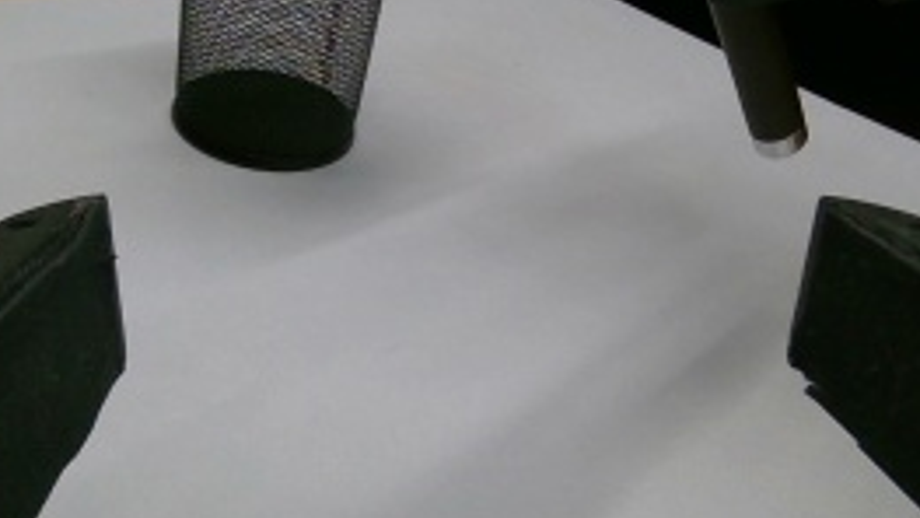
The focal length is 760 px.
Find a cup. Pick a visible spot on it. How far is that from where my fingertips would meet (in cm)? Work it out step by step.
Where the fingertips would meet: at (476, 244), depth ≈ 11.2 cm
Cup: at (281, 22), depth ≈ 28.4 cm
Ahead = object depth - fingertip depth = 28.4 - 11.2 = 17.2 cm
Right of the fingertips ≈ -5.8 cm
Down from the fingertips ≈ -8.0 cm
Total distance = √(ahead² + right² + down²) = √(17.2² + (-5.8)² + (-8.0)²) = 19.8 cm
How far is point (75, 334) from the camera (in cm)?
7.8
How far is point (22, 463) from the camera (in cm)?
7.0
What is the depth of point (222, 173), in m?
0.312
